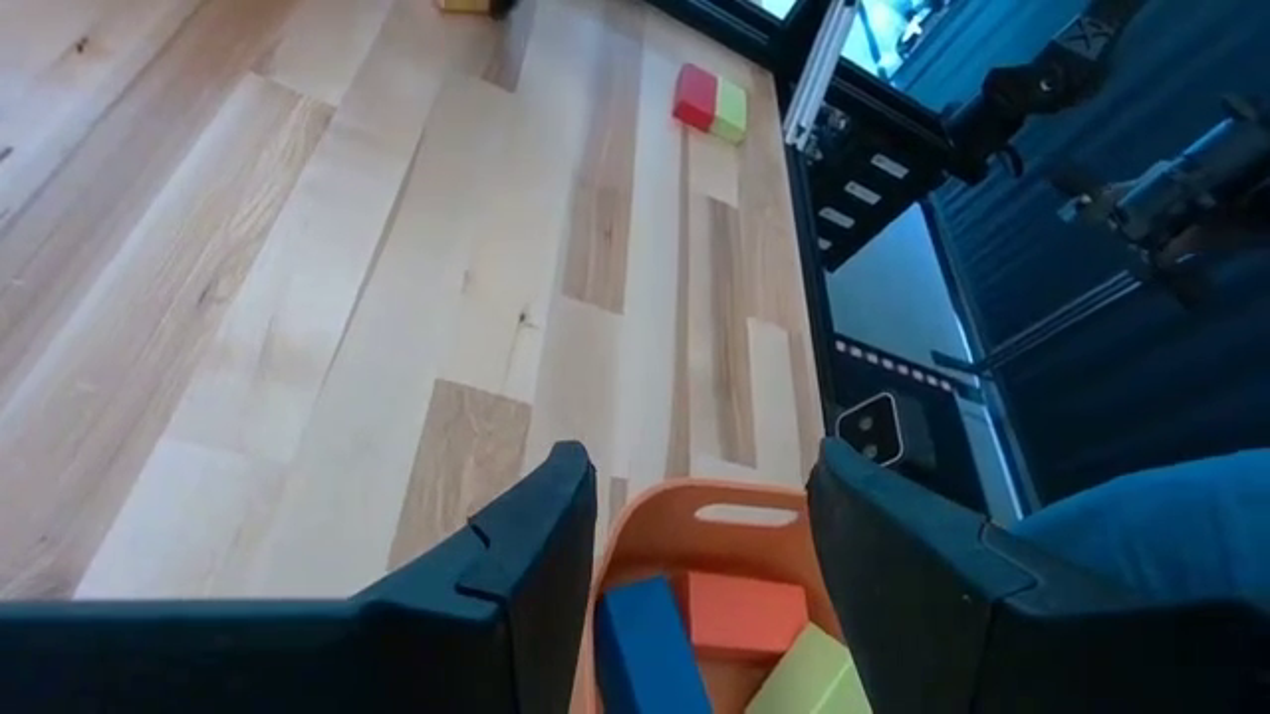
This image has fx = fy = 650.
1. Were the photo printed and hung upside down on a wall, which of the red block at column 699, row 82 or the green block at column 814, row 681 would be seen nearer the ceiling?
the green block
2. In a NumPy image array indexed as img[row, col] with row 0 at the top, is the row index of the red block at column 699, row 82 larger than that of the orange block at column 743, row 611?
no
